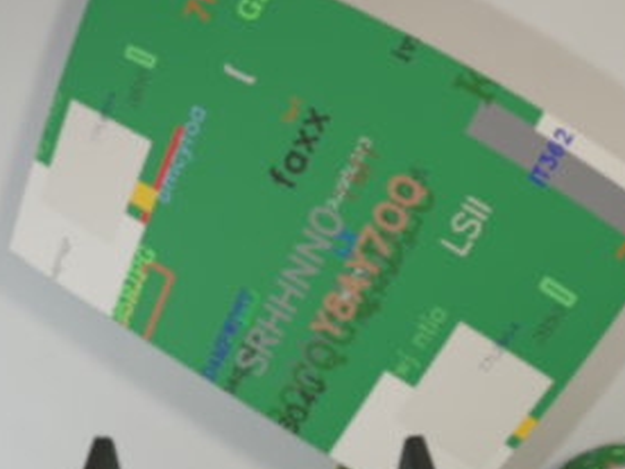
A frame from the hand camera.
Q1. Work out how far the spot at pixel (232, 295) is from the camera's viewpoint. Tell me briefly.
A1. 0.259 meters.

Q2. What is the direct line distance between the spot at pixel (121, 195) and the book at (329, 211)? Tell me briefly.
A2. Somewhere around 0.090 meters.

Q3. How far away does the spot at pixel (121, 195) sit from the point where this was shot? Tell me briefly.
A3. 0.263 meters from the camera.

Q4. Which is nearest the camera out of the spot at pixel (202, 334) and the spot at pixel (587, 198)? Tell me briefly.
A4. The spot at pixel (587, 198) sits closer.

Q5. What's the distance to the book at (329, 211) from the camera position? Tell me briefly.
A5. Maybe 0.240 meters.

Q6. Which sits closer to the camera, the spot at pixel (322, 60) or the spot at pixel (53, 121), in this frame? Tell me briefly.
A6. The spot at pixel (322, 60), it seems.

Q7. Estimate the camera's range to the spot at pixel (521, 390). Tell me briefly.
A7. The camera is 0.234 meters from the spot at pixel (521, 390).

